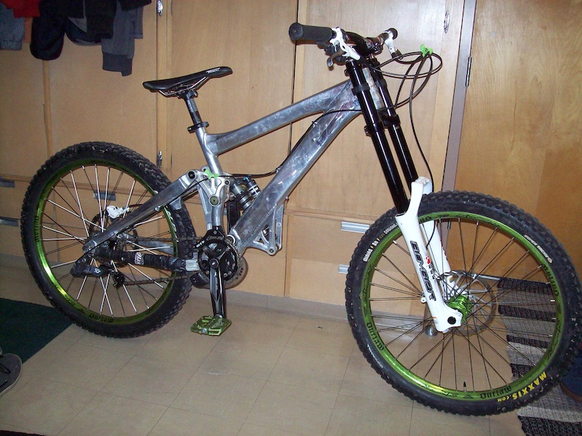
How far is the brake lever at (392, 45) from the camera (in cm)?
186.7
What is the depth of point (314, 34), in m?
1.363
